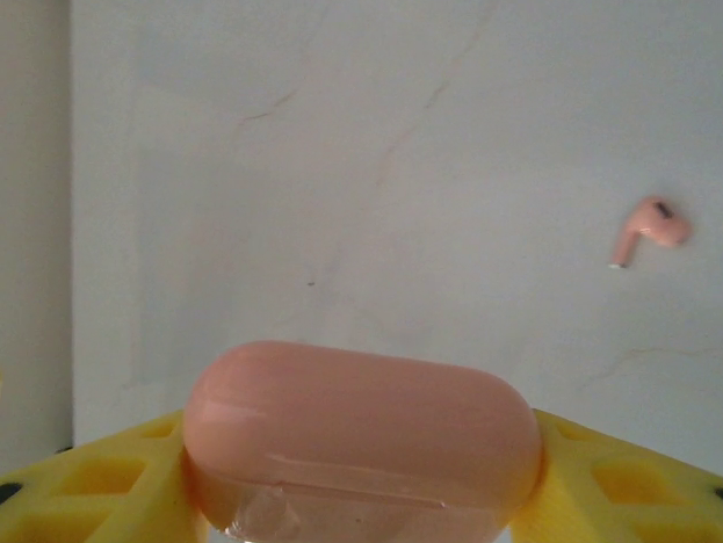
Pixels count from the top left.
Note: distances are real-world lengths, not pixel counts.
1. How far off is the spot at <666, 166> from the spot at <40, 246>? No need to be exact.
77 cm
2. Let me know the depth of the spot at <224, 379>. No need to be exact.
Close to 7 cm.
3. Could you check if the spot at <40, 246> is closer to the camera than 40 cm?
No.
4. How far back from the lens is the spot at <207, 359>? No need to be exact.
The camera is 41 cm from the spot at <207, 359>.
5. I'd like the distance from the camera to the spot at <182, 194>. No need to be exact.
The spot at <182, 194> sits about 44 cm away.
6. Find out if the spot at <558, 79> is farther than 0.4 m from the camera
No.
